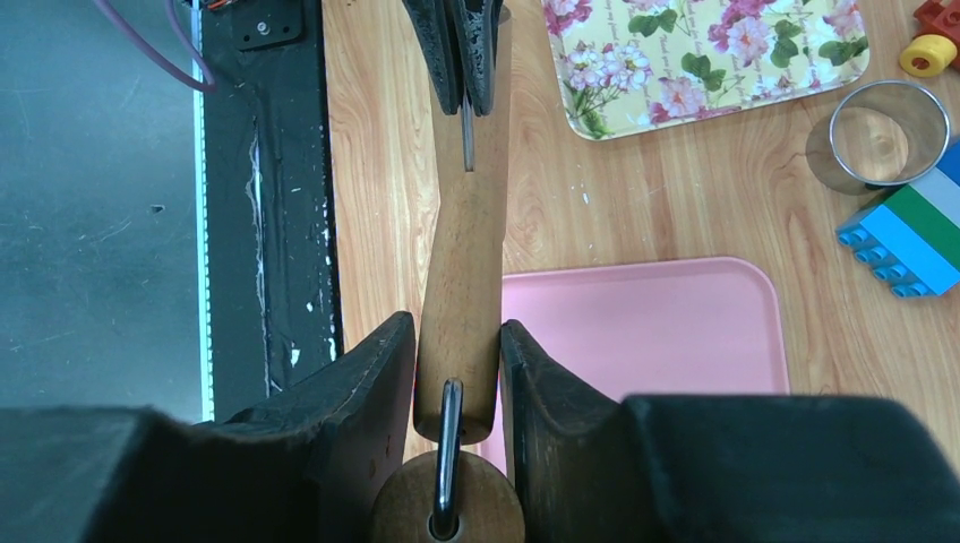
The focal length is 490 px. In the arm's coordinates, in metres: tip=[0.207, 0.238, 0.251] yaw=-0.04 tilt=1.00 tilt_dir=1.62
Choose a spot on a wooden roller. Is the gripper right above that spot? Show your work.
Wooden roller: pixel (457, 353)
Where the gripper would land: (455, 327)
Offset right in the image ≈ 0.006 m
Offset up in the image ≈ -0.006 m
Image right, in the arm's axes = (cos(yaw), sin(yaw)) = (cos(-0.04), sin(-0.04)) = (0.999, -0.040)
Image up, in the arm's axes = (-sin(yaw), cos(yaw)) = (0.040, 0.999)
Move = offset right × image right + offset up × image up = 0.006 × (0.999, -0.040) + (-0.006) × (0.040, 0.999) = (0.006, -0.006) m
Target = tip + move = (0.207, 0.238) + (0.006, -0.006) = (0.213, 0.232) m
Distance to move = √(0.006² + (-0.006)²) = 0.008 m
Lined up (within 0.02 m)? 0.008 < 0.02, so yes
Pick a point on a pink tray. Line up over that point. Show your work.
Pink tray: pixel (661, 327)
Where the gripper would land: (455, 327)
Offset right in the image ≈ 0.111 m
Offset up in the image ≈ -0.002 m
Image right, in the arm's axes = (cos(yaw), sin(yaw)) = (cos(-0.04), sin(-0.04)) = (0.999, -0.040)
Image up, in the arm's axes = (-sin(yaw), cos(yaw)) = (0.040, 0.999)
Move = offset right × image right + offset up × image up = 0.111 × (0.999, -0.040) + (-0.002) × (0.040, 0.999) = (0.111, -0.006) m
Target = tip + move = (0.207, 0.238) + (0.111, -0.006) = (0.318, 0.232) m
Distance to move = √(0.111² + (-0.006)²) = 0.111 m
Already lined up (within 0.02 m)? 0.111 ≥ 0.02, so no
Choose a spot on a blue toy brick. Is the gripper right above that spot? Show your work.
Blue toy brick: pixel (881, 223)
Where the gripper would land: (455, 327)
Offset right in the image ≈ 0.245 m
Offset up in the image ≈ 0.065 m
Image right, in the arm's axes = (cos(yaw), sin(yaw)) = (cos(-0.04), sin(-0.04)) = (0.999, -0.040)
Image up, in the arm's axes = (-sin(yaw), cos(yaw)) = (0.040, 0.999)
Move = offset right × image right + offset up × image up = 0.245 × (0.999, -0.040) + 0.065 × (0.040, 0.999) = (0.247, 0.055) m
Target = tip + move = (0.207, 0.238) + (0.247, 0.055) = (0.454, 0.293) m
Distance to move = √(0.247² + 0.055²) = 0.253 m
Lined up (within 0.02 m)? 0.253 ≥ 0.02, so no
